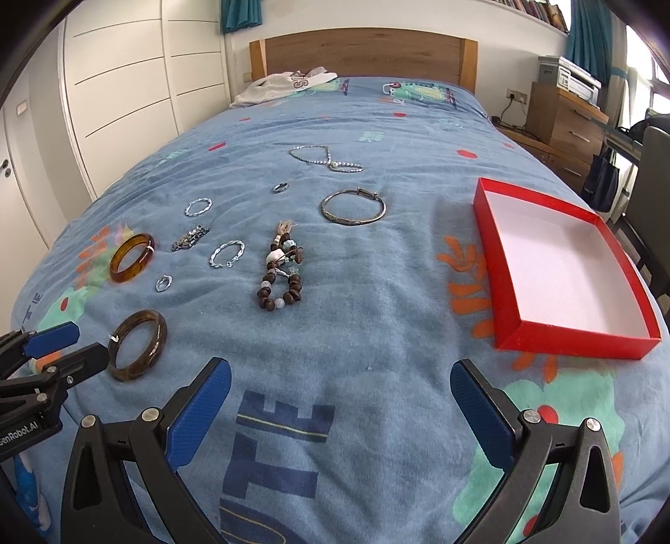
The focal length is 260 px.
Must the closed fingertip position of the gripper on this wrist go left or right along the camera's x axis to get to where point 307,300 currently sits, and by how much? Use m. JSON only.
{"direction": "left", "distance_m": 0.026}

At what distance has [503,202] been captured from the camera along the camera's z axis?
259mm

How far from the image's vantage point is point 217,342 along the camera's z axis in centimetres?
16.9

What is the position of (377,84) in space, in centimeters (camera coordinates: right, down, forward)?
(19.2, -105.3, 104.4)

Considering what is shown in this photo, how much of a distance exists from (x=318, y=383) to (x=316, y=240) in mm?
131

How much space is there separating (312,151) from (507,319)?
0.39m

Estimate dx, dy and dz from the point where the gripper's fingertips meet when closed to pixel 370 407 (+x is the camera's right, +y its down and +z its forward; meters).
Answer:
(0.016, 0.035, 0.009)

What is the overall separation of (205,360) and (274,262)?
9.9 centimetres

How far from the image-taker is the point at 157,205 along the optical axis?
323 mm

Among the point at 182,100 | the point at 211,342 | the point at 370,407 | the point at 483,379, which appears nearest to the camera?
the point at 483,379

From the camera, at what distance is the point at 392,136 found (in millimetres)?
480

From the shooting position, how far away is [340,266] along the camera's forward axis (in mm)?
207

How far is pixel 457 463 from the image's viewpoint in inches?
4.21

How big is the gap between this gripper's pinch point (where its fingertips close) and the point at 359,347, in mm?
36

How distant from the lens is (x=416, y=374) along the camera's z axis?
150mm

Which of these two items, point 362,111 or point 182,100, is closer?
point 362,111

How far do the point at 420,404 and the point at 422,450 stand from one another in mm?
30

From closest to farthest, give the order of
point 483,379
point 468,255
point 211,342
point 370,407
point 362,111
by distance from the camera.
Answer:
point 483,379 < point 370,407 < point 211,342 < point 468,255 < point 362,111

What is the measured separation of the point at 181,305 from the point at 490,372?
0.25 metres

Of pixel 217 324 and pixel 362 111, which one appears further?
pixel 362 111

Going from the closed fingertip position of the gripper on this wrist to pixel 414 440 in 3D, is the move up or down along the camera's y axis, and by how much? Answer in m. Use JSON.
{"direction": "down", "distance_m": 0.050}

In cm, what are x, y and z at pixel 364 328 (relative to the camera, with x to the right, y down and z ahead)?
(1.6, 2.9, 17.1)

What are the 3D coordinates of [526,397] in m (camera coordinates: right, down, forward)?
(0.123, 0.074, 0.126)

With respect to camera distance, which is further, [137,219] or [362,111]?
[362,111]

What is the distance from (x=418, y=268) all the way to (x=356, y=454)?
0.475 ft

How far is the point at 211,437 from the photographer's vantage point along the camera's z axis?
0.416 feet

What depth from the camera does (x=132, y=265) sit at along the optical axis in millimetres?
230
